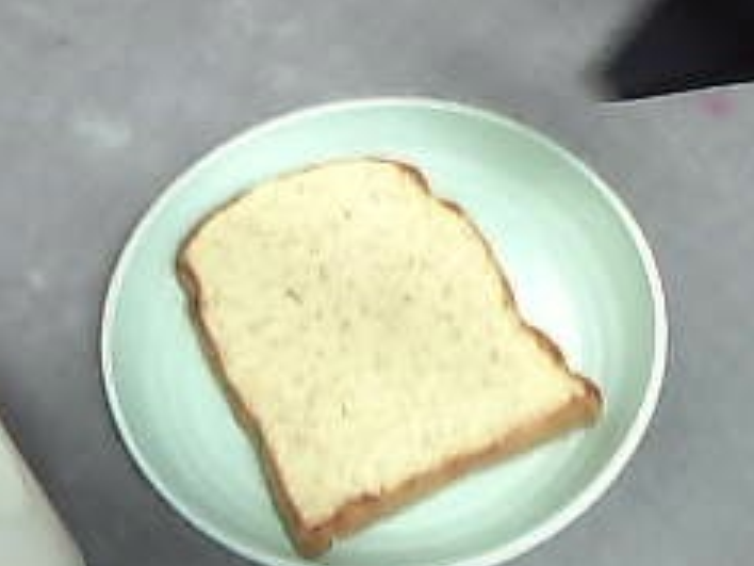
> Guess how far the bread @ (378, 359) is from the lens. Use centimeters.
50.7 centimeters
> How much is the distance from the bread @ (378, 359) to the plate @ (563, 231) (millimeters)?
85 millimeters
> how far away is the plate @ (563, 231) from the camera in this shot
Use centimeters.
52.4 centimeters
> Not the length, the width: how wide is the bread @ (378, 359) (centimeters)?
10.6 centimeters
